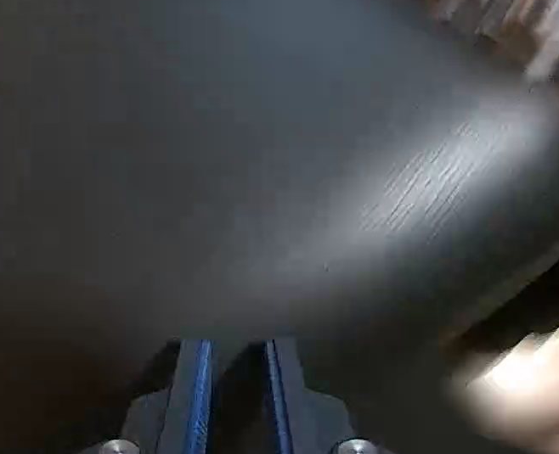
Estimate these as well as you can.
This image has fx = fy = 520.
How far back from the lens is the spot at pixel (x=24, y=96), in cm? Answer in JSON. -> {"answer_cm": 13.2}
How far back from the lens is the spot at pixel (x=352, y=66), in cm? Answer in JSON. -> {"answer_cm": 13.7}
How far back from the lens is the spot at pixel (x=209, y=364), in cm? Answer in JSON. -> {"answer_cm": 10.7}
